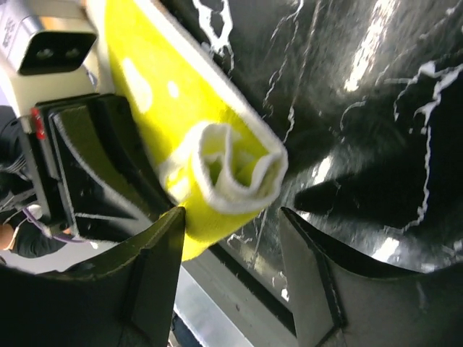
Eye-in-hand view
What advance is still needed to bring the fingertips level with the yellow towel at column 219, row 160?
0.8 centimeters
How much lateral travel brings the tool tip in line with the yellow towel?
Left 0.5 centimeters
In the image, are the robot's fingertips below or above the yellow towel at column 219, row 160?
Below
